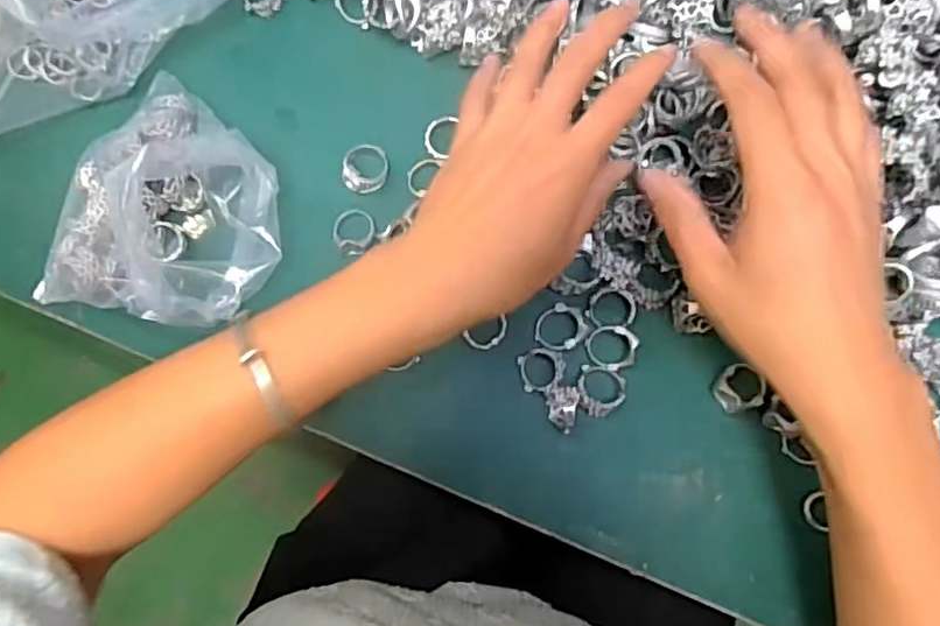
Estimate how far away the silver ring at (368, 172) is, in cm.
37.3
